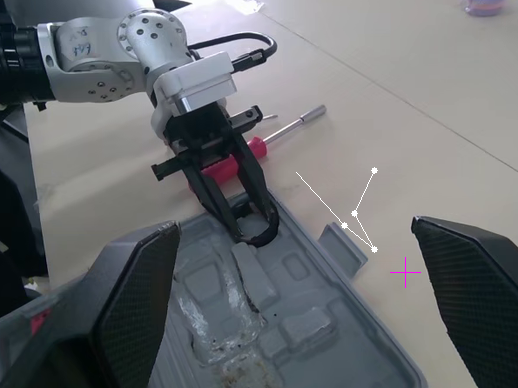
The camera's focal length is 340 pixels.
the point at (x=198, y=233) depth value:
305 mm
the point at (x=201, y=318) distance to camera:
257 mm
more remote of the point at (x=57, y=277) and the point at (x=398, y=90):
The point at (x=398, y=90)
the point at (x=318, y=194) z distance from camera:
331 mm
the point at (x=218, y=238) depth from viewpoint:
301 mm
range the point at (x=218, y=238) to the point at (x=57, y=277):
154 mm
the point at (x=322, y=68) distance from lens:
483 mm
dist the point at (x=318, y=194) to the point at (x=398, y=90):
199 mm
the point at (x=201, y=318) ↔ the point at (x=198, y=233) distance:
77 mm
